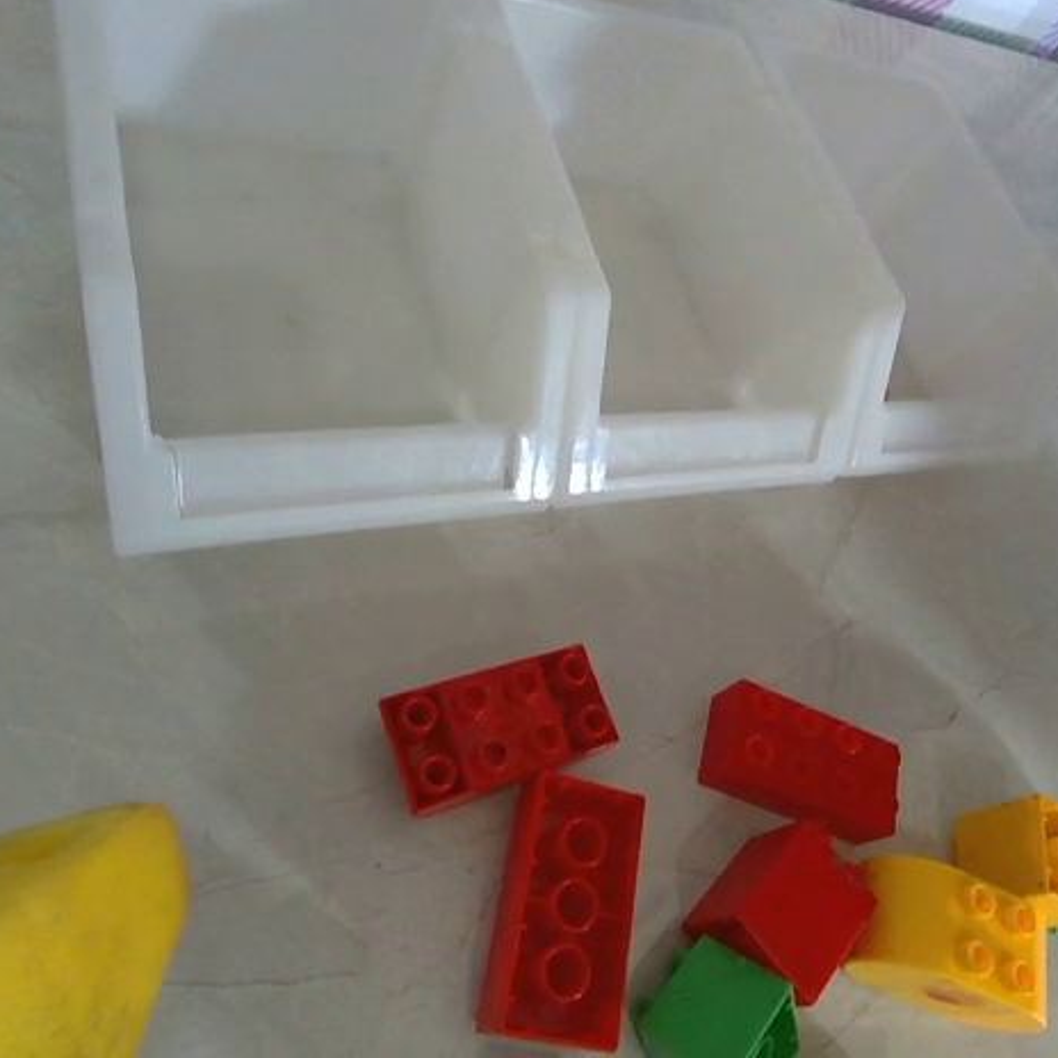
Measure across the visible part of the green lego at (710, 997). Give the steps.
Real size ≈ 3.7 cm
Opposite edges: (653, 997), (792, 997)
Size in the image = 792 - 653 = 139 px
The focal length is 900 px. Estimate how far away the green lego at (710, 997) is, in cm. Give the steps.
Depth = focal length · real size / size in the image = 900 · 3.7 / 139 = 24.0 cm
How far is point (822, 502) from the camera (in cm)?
37.0
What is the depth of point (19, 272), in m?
0.269
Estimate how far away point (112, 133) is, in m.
0.212
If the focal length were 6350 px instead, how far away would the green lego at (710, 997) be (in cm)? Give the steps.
Depth = focal length · real size / size in the image = 6350 · 3.7 / 139 = 169.0 cm
